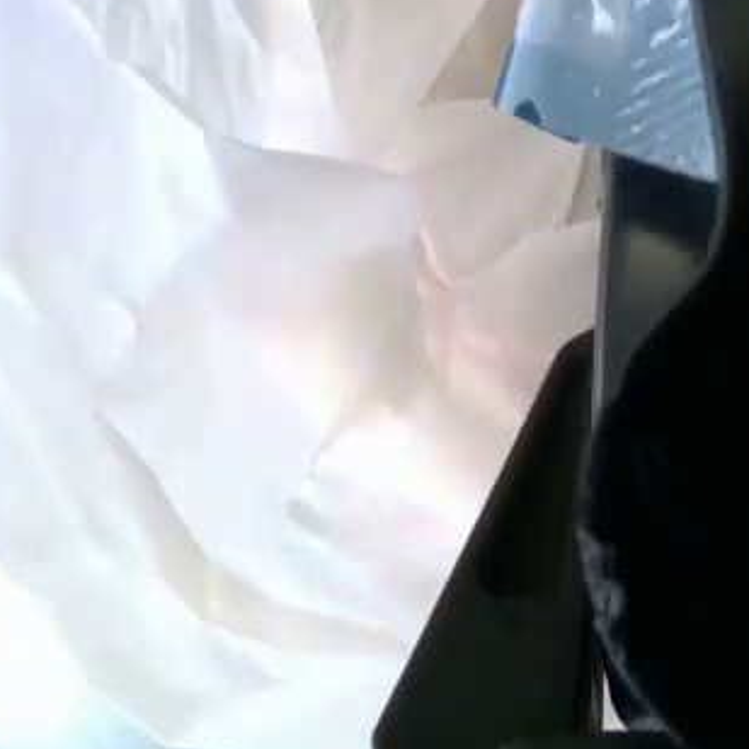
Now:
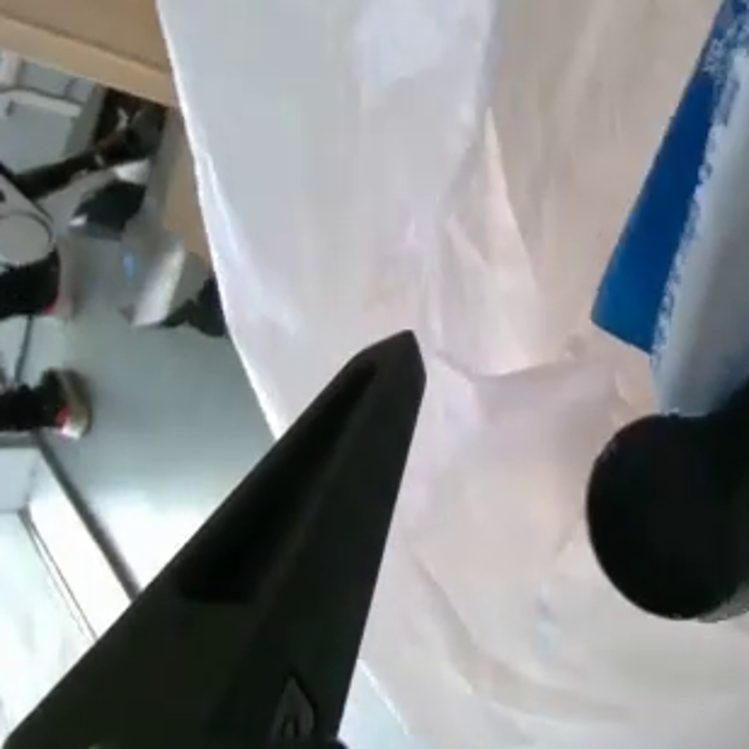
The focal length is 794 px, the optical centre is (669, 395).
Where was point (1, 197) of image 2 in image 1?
out of view
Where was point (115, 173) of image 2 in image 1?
out of view
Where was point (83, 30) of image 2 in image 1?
out of view
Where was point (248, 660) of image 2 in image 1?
on the gripper
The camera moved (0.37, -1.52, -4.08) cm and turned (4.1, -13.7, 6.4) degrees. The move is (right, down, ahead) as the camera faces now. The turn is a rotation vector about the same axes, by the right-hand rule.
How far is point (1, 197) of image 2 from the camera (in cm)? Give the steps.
Match in image 1: out of view, so can't triangulate
Depth ≈ 145.0 cm
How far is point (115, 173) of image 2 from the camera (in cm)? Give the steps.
Match in image 1: out of view, so can't triangulate
Depth ≈ 155.1 cm
